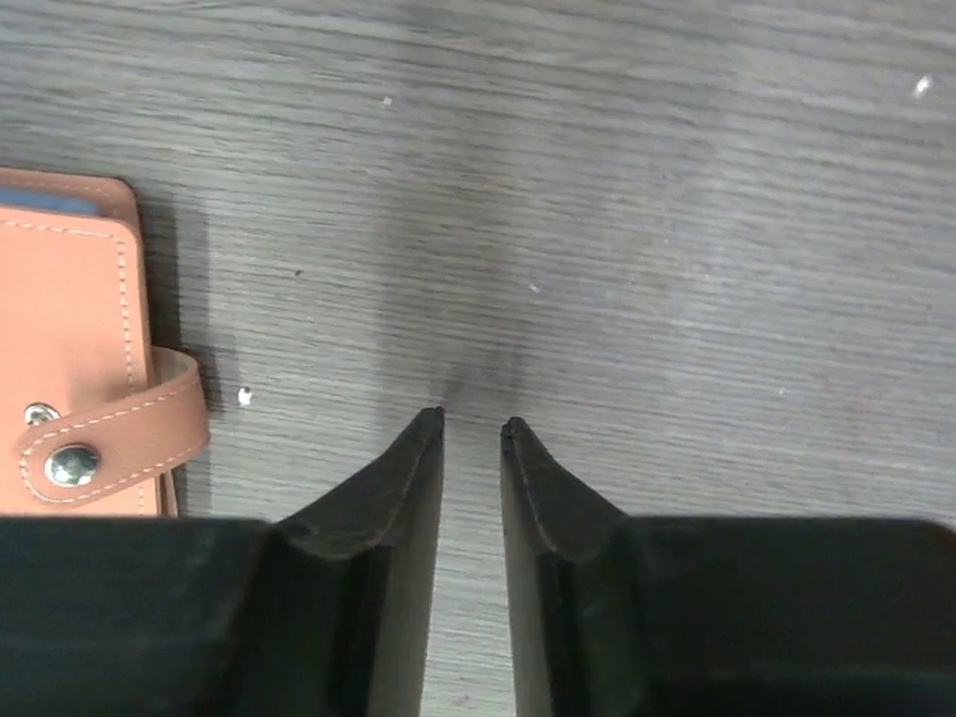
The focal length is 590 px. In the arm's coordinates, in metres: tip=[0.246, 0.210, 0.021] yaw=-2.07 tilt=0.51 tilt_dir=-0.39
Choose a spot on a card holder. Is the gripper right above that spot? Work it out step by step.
Card holder: at (100, 410)
Spot straight below the gripper: (471, 417)
Error right in the picture ~ -0.079 m
Error up in the picture ~ 0.014 m
Picture right, in the arm's axes = (cos(yaw), sin(yaw)) = (cos(-2.07), sin(-2.07)) = (-0.479, -0.878)
Picture up, in the arm's axes = (-sin(yaw), cos(yaw)) = (0.878, -0.479)
Move = error right * picture right + error up * picture up = -0.079 * (-0.479, -0.878) + 0.014 * (0.878, -0.479) = (0.050, 0.063) m
Target = tip + move = (0.246, 0.210) + (0.050, 0.063) = (0.296, 0.273) m
Length of the move = sqrt(0.050**2 + 0.063**2) = 0.080 m
Lined up (within 0.02 m)? 0.080 >= 0.02, so no
